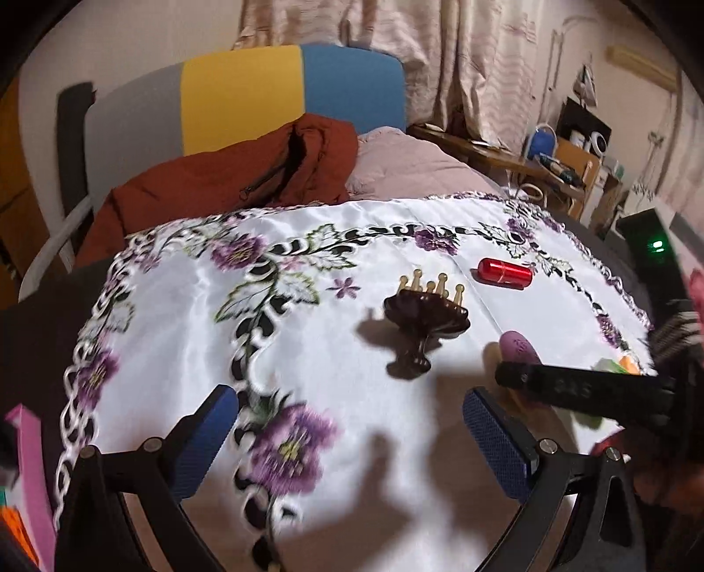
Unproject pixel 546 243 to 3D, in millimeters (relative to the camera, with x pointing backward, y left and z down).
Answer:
(-374, -346, -112)

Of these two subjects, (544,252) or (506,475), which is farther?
(544,252)

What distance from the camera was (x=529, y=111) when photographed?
992 millimetres

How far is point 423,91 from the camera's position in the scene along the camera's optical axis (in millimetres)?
854

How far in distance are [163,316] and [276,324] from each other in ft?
0.36

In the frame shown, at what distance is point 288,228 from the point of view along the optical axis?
0.31 m

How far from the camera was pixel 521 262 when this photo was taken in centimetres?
31.8

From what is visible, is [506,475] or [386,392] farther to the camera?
[386,392]

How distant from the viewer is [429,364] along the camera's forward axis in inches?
6.77

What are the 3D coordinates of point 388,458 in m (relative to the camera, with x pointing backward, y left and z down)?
(-0.142, -0.023, 0.090)

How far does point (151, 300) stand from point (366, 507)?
253 millimetres

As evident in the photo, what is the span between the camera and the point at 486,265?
26.9 cm

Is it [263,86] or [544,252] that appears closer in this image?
[544,252]

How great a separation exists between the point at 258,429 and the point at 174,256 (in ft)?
0.76

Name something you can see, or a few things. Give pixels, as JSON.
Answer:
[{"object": "pink tray", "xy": [26, 475]}]

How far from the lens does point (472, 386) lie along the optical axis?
0.18m

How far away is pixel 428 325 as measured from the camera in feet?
0.58

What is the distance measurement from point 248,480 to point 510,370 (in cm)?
18.1
